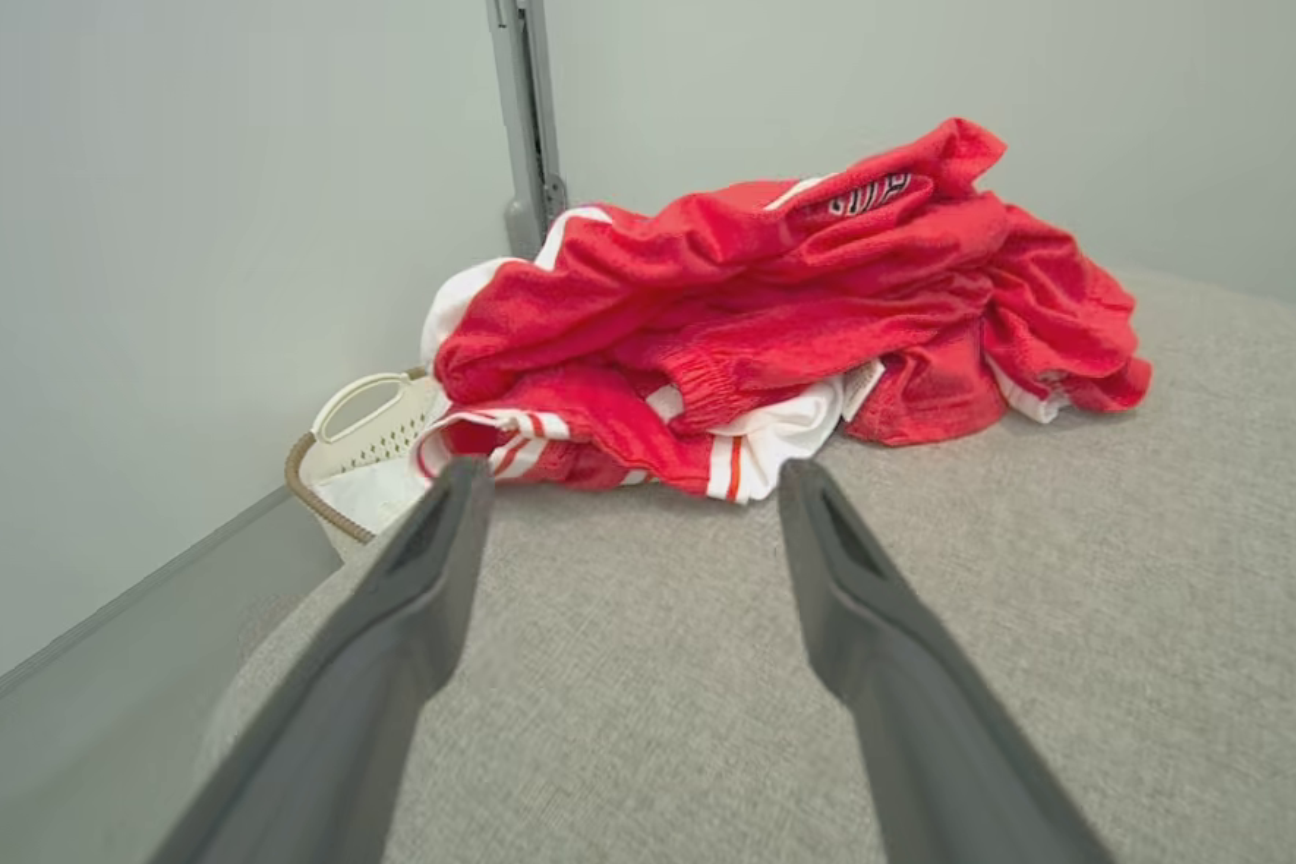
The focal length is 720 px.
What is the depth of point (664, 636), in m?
0.23
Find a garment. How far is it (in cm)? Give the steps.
Pixel: (788, 303)
Edges: (450, 406), (1082, 254)
Size in the image = sqrt((1082 - 450)^2 + (406 - 254)^2) = 650 px
Actual size ≈ 26.3 cm
Depth = focal length * actual size / size in the image = 720 * 26.3 / 650 = 29.1 cm
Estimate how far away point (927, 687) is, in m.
0.07
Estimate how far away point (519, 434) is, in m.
0.26
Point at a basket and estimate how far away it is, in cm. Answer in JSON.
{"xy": [362, 429], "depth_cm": 74.9}
